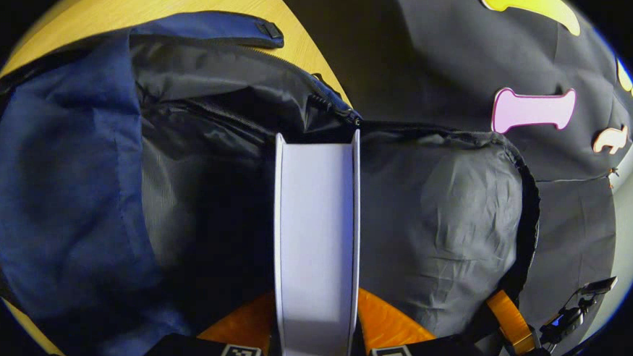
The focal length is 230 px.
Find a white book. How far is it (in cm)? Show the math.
Position in the image: (317, 263)
Opposite edges: (273, 268), (359, 268)
Span in pixels = 359 - 273 = 86 px
True span ≈ 3.6 cm
Depth = focal length * true span / span in pixels = 230 * 3.6 / 86 = 9.6 cm
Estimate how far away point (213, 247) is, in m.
0.124
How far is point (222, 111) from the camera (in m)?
0.130
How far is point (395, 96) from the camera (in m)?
0.483
